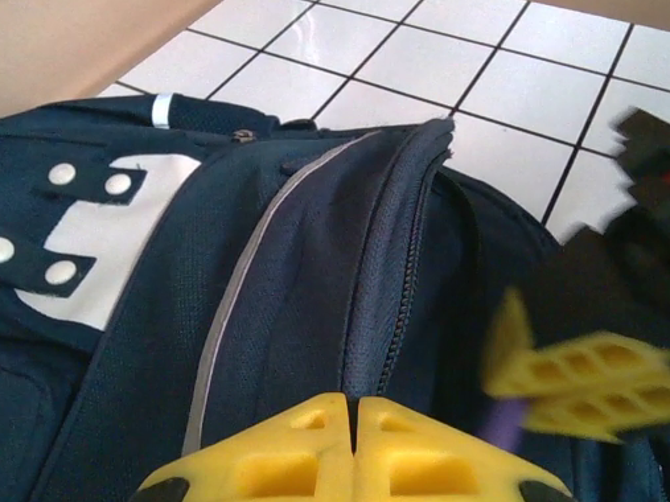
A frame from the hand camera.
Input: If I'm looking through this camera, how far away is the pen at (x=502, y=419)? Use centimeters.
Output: Roughly 18.9 centimetres.
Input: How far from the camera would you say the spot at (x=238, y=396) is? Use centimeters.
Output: It's roughly 14.6 centimetres from the lens.
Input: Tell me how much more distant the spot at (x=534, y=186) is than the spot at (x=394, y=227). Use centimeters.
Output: My estimate is 24.5 centimetres.
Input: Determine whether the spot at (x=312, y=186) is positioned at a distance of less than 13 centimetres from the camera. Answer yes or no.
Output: no
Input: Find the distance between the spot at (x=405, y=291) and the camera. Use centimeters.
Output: Depth: 12.3 centimetres.
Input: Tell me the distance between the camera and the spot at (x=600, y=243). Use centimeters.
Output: That's 17.1 centimetres.
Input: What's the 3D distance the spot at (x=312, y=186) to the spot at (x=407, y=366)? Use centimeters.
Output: That's roughly 9.2 centimetres.
